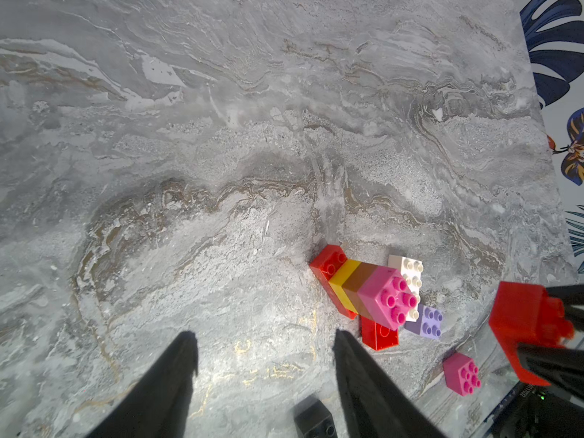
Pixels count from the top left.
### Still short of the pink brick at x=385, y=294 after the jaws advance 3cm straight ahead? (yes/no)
yes

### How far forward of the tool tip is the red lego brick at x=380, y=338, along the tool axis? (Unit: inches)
approx. 4.2in

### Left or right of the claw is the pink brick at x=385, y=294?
right

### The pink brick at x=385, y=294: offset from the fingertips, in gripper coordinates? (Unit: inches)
right by 3.6in, down by 2.1in, forward by 3.0in

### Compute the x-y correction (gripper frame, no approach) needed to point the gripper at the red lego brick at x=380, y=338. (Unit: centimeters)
right by 11.9cm, down by 14.0cm

